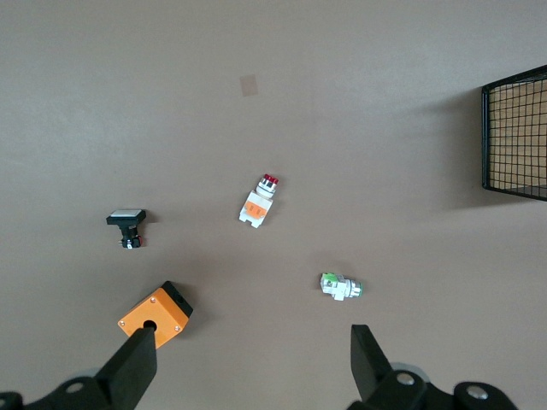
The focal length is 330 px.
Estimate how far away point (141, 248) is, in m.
0.553
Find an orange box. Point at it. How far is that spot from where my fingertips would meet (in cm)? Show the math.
Where the fingertips would meet: at (255, 333), depth ~ 16.4 cm
Orange box: at (155, 314), depth ~ 50.4 cm
Forward = object depth - fingertip depth = 50.4 - 16.4 = 34.0 cm
Right of the fingertips ~ -17.5 cm
Down from the fingertips ~ 10.0 cm
Total distance = sqrt(forward**2 + right**2 + down**2) = sqrt(34.0**2 + (-17.5)**2 + 10.0**2) = 39.5 cm
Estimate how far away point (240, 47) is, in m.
0.490
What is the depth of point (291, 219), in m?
0.537
